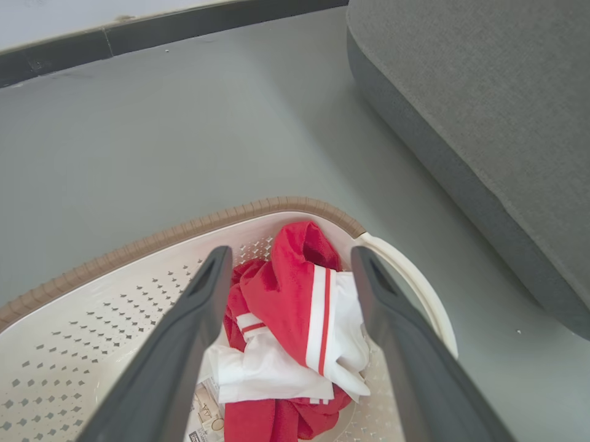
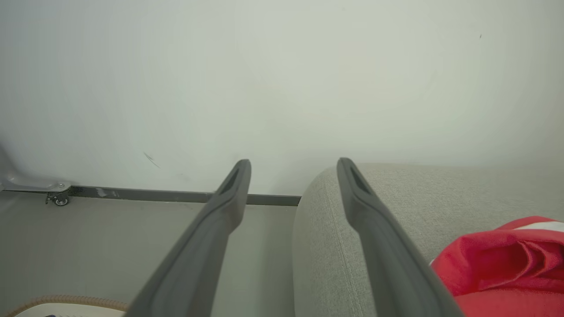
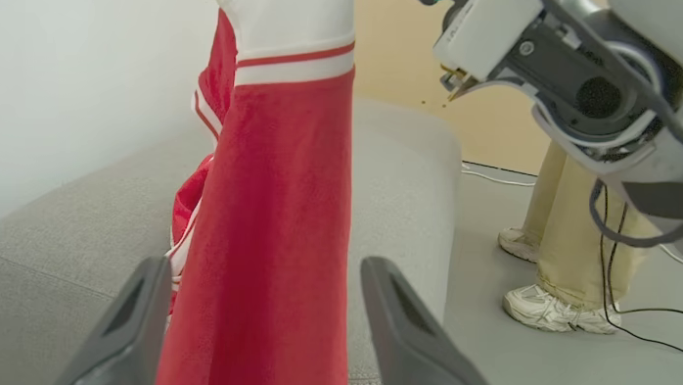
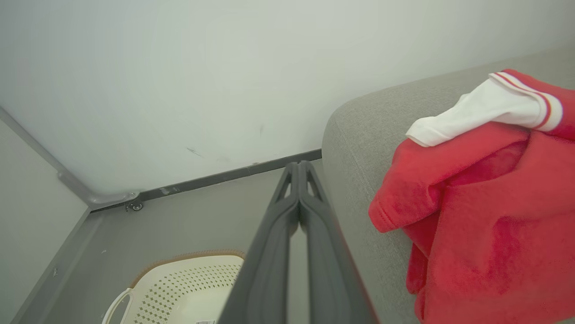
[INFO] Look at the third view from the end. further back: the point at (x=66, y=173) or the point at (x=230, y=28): The point at (x=66, y=173)
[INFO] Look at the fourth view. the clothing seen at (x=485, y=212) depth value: 176 millimeters
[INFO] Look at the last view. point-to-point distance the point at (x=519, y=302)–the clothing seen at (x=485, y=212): 81 millimeters
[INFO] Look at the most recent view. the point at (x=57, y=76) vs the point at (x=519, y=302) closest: The point at (x=519, y=302)
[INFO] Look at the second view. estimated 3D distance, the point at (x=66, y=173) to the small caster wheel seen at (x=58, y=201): 103 millimeters
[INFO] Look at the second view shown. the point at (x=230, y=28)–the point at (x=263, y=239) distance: 597 millimeters
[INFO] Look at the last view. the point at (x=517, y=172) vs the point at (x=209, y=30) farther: The point at (x=209, y=30)
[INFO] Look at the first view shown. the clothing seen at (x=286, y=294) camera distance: 227 millimeters
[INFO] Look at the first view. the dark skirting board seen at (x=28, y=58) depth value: 438 millimeters
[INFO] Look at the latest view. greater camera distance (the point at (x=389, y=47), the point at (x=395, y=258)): The point at (x=389, y=47)
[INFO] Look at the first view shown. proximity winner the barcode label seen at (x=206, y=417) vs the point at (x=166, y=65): The barcode label seen at (x=206, y=417)
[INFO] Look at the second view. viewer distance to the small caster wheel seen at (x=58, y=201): 726 millimeters
